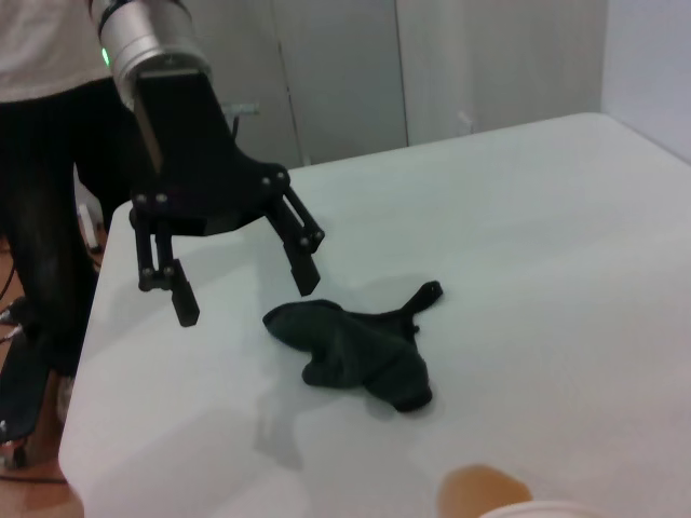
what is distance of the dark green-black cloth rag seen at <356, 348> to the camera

426 mm

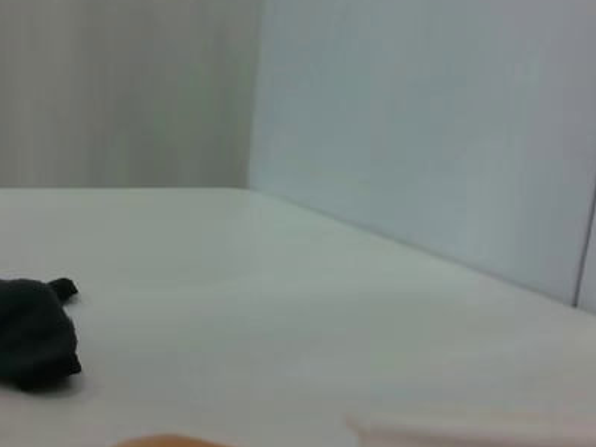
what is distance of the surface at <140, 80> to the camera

1297 mm

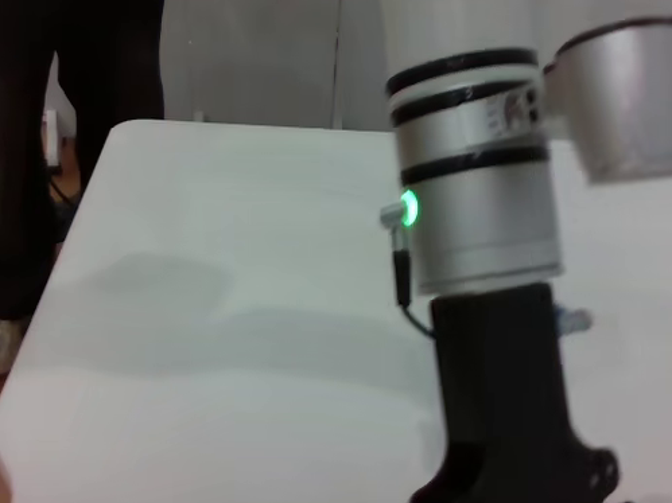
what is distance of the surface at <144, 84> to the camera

1349 mm

